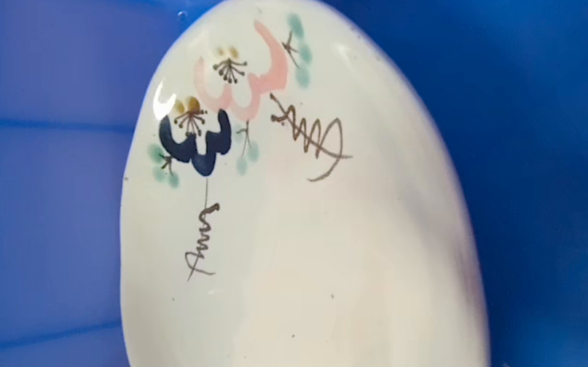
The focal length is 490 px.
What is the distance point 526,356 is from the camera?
4.67 inches

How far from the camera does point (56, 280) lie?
0.245 m

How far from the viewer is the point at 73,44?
9.11 inches

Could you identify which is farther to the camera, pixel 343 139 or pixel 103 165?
pixel 103 165

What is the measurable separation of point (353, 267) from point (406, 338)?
0.027 m

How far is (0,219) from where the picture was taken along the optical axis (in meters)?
0.228

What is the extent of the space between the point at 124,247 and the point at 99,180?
0.108ft

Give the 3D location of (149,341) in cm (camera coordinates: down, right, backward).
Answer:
(7.2, -6.9, -24.7)

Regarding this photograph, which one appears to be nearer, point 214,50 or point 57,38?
point 214,50

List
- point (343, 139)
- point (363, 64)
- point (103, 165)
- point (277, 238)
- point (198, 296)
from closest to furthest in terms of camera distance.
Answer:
1. point (363, 64)
2. point (343, 139)
3. point (277, 238)
4. point (198, 296)
5. point (103, 165)

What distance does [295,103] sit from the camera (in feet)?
0.551

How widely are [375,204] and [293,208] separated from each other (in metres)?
0.042

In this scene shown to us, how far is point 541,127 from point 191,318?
0.172 metres

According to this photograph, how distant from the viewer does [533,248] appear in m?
0.117

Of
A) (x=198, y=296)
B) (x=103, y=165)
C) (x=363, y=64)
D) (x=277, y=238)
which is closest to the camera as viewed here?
(x=363, y=64)

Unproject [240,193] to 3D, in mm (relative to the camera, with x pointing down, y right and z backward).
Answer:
(4, -21, -200)

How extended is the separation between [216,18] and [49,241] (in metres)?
0.131

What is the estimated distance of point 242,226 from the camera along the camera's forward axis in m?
0.200

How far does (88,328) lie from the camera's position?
0.257 meters

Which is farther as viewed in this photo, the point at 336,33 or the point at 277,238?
the point at 277,238

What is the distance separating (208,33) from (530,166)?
127 millimetres

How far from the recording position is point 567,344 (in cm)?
11.1

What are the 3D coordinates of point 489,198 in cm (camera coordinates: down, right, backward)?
(0.4, 5.2, -12.6)
